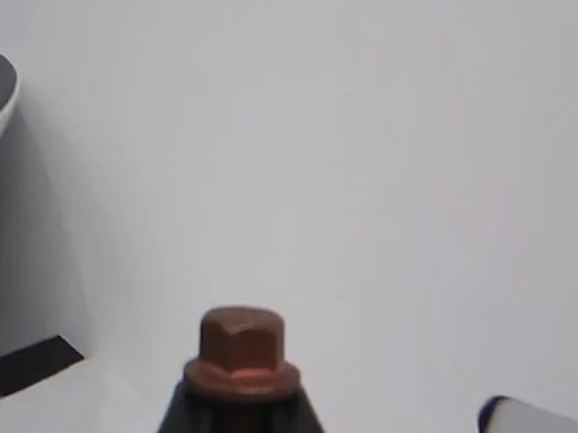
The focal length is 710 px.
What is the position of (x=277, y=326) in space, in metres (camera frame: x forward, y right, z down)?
(0.099, -0.002, 0.015)

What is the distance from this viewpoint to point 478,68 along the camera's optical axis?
515 mm

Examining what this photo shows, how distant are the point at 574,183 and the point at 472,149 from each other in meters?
0.07

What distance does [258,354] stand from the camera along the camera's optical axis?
0.10m

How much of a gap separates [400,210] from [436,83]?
9.7 centimetres

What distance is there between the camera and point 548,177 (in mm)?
505

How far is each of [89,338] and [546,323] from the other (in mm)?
428

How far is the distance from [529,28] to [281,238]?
0.24m

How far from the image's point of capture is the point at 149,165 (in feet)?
2.13

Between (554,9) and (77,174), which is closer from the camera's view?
(554,9)

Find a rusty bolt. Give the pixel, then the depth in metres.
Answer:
(241, 346), 0.096 metres

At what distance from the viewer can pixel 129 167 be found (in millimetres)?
659

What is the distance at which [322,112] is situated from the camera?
567 mm

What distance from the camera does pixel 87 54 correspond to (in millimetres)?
663

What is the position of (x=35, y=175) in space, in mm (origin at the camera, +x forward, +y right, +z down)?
(717, -259, -42)

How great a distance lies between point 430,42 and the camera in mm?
526

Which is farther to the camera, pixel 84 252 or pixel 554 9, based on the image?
pixel 84 252
